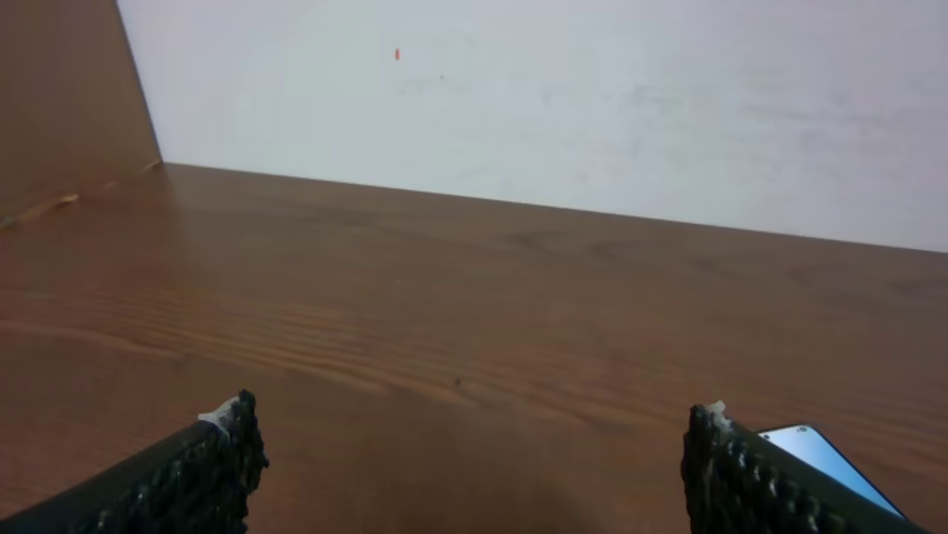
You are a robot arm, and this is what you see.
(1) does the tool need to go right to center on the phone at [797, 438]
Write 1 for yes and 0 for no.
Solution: 1
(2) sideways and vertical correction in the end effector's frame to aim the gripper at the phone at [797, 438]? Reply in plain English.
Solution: The sideways and vertical offset from the gripper's axis to the phone at [797, 438] is 7.9 in right and 6.2 in down.
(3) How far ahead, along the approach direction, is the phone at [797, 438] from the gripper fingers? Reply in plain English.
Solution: The phone at [797, 438] lies ahead of the gripper tips, along the gripper axis, by 6.0 in.
